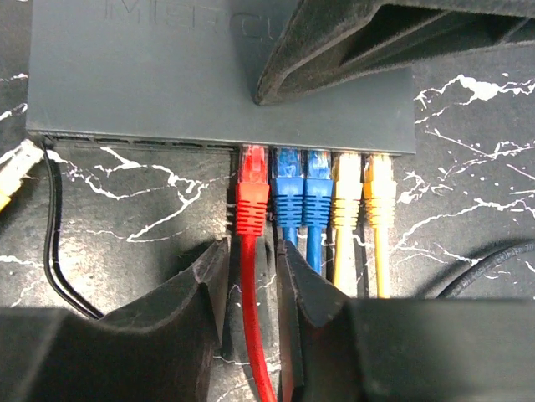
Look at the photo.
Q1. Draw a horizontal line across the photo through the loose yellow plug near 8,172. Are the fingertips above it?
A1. No.

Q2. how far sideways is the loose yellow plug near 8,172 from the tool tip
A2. Left: 9.2cm.

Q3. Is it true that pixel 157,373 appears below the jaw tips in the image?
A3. Yes.

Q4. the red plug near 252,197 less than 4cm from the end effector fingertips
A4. Yes.

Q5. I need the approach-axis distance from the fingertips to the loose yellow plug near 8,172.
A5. 1.6cm.

